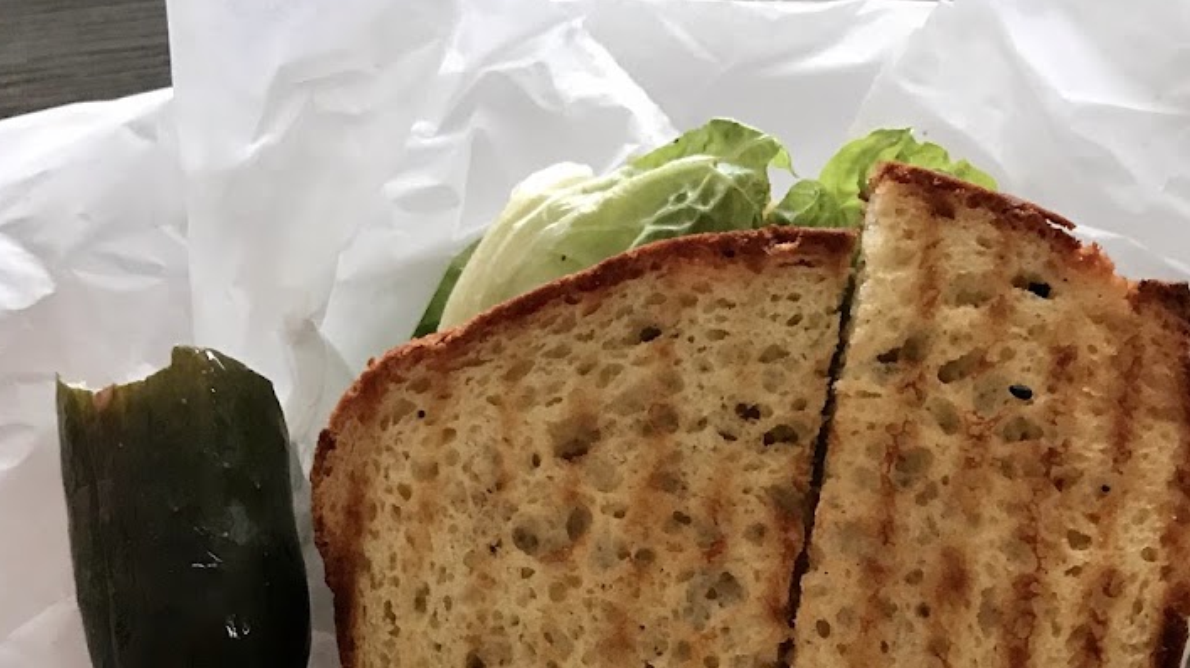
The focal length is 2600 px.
distance between the sandwich near (771, 598) and the green lettuce near (662, 207): 0.062 meters
the surface at (832, 544) to the toasted bread slice near (993, 635) dist: 0.027 meters
3D dist the surface at (568, 628) to the surface at (1059, 86): 0.119 meters
lens-to-sandwich near (771, 598) distance: 0.387 meters
